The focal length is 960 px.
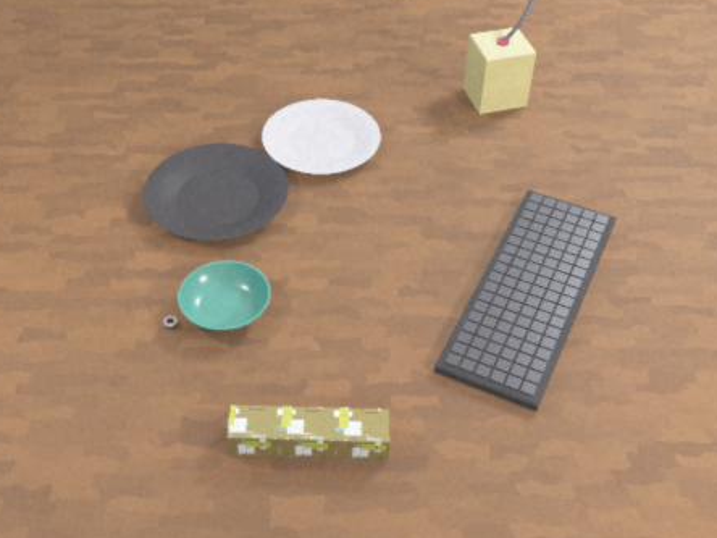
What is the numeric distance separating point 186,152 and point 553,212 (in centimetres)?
54.1

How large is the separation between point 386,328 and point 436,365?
0.09 meters

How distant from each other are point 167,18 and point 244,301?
2.305 feet

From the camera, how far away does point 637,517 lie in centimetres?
104.1

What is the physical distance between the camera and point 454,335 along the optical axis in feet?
3.91

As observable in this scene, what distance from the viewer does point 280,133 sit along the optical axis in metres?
1.46

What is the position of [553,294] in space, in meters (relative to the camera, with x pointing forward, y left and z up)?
(1.237, -0.250, -0.033)

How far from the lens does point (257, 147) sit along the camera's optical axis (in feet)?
4.77

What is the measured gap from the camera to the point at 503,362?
116.0 centimetres

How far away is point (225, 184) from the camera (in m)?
1.39

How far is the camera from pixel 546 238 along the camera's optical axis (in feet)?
4.29

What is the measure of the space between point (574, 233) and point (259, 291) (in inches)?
17.27

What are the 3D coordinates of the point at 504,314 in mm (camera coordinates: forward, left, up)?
(1213, -184, -57)

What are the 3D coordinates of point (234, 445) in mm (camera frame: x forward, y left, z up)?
(1065, 137, -195)

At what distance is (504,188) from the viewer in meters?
1.40

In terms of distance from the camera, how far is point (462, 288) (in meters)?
1.26
